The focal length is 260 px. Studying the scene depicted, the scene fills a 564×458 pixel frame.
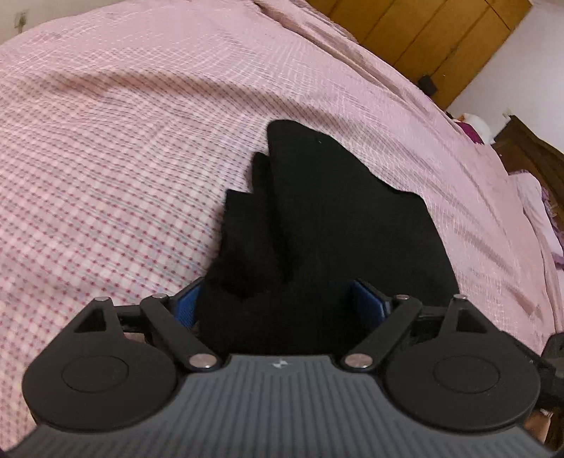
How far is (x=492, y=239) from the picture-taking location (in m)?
0.49

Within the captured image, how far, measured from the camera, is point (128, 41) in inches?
9.85

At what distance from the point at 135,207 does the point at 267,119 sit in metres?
0.19

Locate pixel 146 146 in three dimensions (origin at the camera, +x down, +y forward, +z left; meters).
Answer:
(-0.060, 0.183, 0.108)

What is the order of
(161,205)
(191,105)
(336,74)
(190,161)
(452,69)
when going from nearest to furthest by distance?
(161,205) < (190,161) < (191,105) < (336,74) < (452,69)

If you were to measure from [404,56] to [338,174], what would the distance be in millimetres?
2818

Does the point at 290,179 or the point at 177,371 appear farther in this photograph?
the point at 290,179

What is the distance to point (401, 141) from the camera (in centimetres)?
44.4

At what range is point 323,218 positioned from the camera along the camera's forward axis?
0.19m

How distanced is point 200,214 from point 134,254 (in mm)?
54

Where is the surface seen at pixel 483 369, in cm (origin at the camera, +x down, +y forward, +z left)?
(3.8, 4.5, -5.2)

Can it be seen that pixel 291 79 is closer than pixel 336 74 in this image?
Yes

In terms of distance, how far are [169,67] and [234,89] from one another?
79 mm

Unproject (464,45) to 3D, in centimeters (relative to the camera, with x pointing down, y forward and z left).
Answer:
(-190.1, 185.1, -196.5)

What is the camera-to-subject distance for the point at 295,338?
0.430 ft

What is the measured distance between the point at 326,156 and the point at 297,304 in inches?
6.26

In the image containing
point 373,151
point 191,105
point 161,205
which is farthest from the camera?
point 373,151

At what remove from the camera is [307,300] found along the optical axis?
144mm

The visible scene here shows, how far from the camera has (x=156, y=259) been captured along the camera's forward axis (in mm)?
141

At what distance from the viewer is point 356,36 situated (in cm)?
211.1

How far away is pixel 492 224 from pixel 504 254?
12.0 centimetres

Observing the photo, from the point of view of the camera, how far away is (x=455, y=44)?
1876mm
